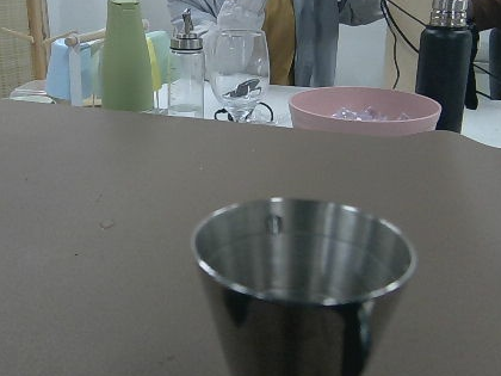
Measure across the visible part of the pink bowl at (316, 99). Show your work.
Actual size ≈ 19.3 cm
Edges: (288, 104), (438, 116)
Size in pixels = √((438 − 288)² + (116 − 104)²) = 150 px
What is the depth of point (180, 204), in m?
0.42
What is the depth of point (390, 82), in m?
1.10
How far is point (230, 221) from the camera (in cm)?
13.6
